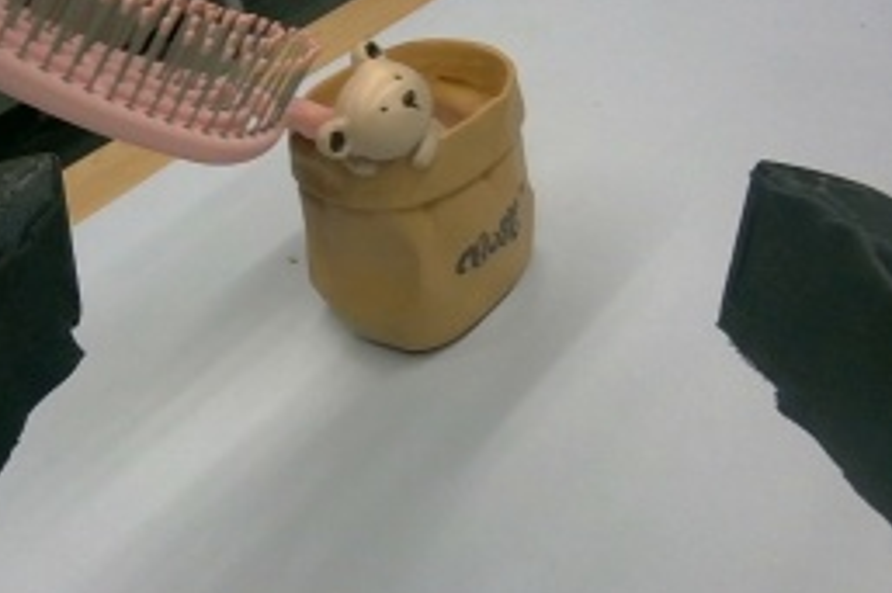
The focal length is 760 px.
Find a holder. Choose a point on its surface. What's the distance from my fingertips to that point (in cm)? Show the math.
Where the fingertips would meet: at (414, 239), depth ≈ 11.2 cm
Holder: at (411, 206), depth ≈ 22.1 cm
Ahead = object depth - fingertip depth = 22.1 - 11.2 = 10.9 cm
Right of the fingertips ≈ 0.9 cm
Down from the fingertips ≈ -0.8 cm
Total distance = √(ahead² + right² + down²) = √(10.9² + 0.9² + (-0.8)²) = 11.0 cm
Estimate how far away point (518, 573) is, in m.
0.191
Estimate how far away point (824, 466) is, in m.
0.196
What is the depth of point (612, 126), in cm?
33.6
